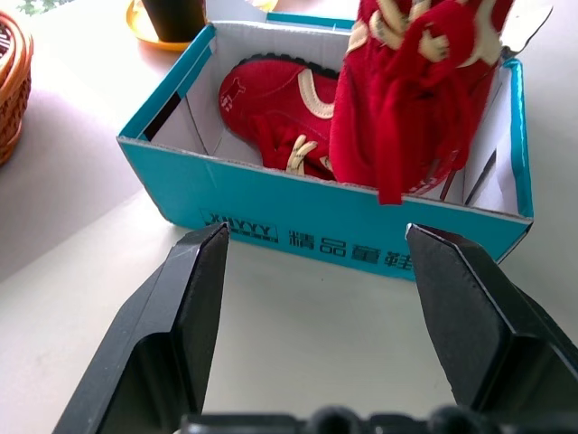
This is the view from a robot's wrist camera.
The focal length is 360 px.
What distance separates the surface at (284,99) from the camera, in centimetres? 25.3
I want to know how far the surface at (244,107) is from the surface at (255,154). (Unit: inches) 1.5
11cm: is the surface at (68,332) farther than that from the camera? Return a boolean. True
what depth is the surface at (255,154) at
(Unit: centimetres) 28.5
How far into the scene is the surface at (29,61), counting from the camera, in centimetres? 26.4
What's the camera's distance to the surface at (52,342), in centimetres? 20.6
